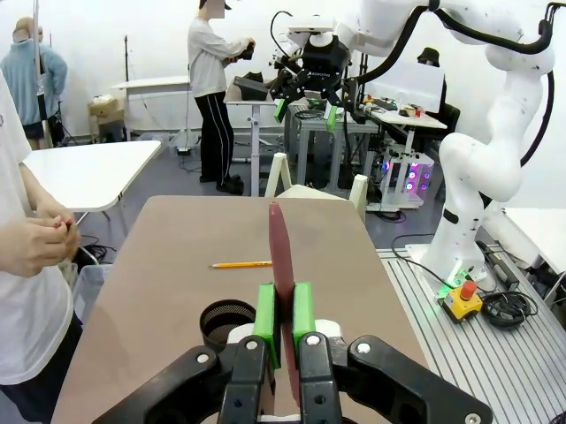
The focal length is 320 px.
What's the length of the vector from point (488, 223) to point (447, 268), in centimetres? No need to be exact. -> My estimate is 216 centimetres.
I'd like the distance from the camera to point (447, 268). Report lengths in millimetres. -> I'd say 809 millimetres.
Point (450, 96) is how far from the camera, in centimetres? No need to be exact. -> That's 331 centimetres.
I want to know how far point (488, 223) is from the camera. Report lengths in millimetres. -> About 2481 millimetres.
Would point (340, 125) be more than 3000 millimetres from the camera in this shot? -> No
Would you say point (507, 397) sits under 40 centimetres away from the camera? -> No
